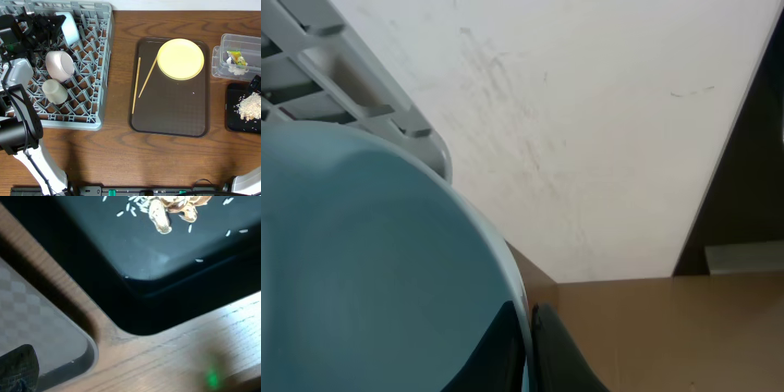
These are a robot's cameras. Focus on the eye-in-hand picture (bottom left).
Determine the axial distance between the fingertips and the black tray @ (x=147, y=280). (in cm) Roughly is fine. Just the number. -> 14
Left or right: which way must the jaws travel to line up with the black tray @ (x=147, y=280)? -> left
